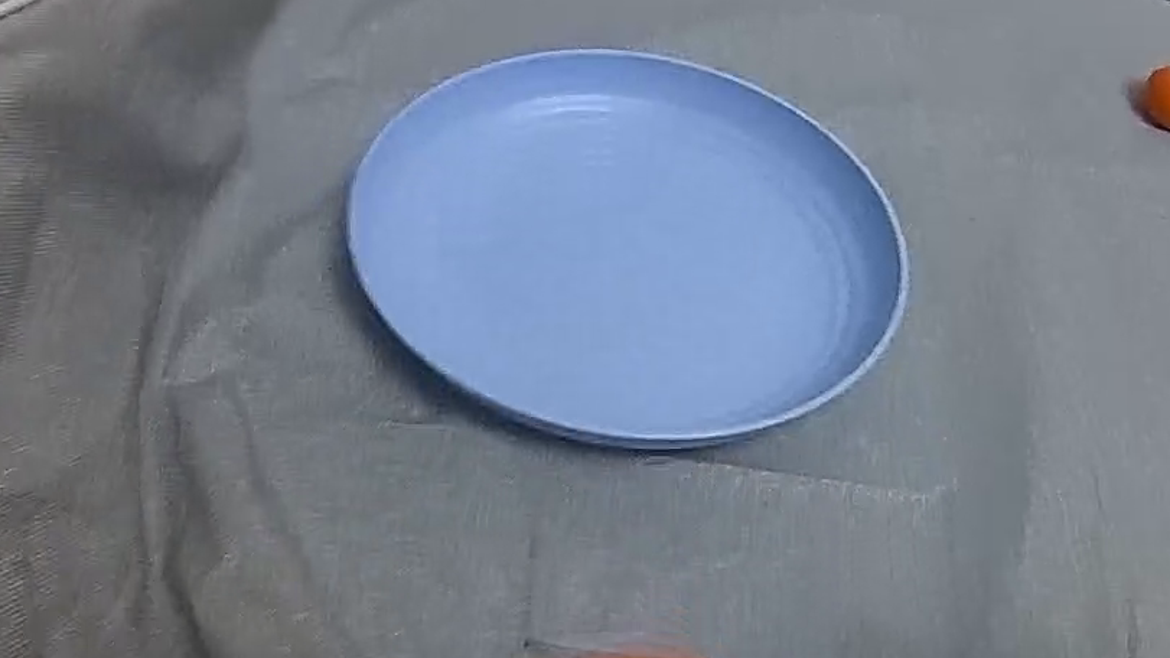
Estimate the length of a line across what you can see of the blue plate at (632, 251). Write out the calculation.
Actual size ≈ 19.9 cm
Edge pixels: (352, 185), (900, 313)
Size in the image = √((900 - 352)² + (313 - 185)²) = 563 px
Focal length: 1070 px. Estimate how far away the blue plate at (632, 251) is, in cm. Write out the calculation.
Depth = focal length × actual size / size in the image = 1070 × 19.9 / 563 = 37.8 cm
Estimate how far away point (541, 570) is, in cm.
31.4
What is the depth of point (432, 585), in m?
0.306
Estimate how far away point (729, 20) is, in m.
0.500
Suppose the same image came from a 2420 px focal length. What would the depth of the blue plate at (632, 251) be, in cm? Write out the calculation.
Depth = focal length × actual size / size in the image = 2420 × 19.9 / 563 = 85.5 cm
